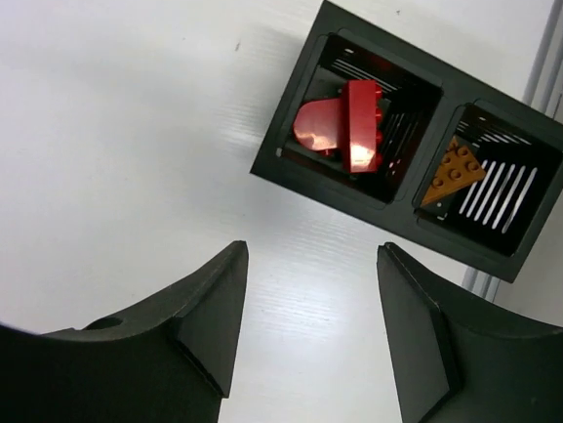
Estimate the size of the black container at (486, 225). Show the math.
Real span ≈ 18.5 cm
Edge pixels: (287, 86), (553, 204)
Span in pixels = √((553 − 287)² + (204 − 86)²) = 291 px
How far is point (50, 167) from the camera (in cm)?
33.0
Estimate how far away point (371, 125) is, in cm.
26.5
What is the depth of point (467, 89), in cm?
22.9
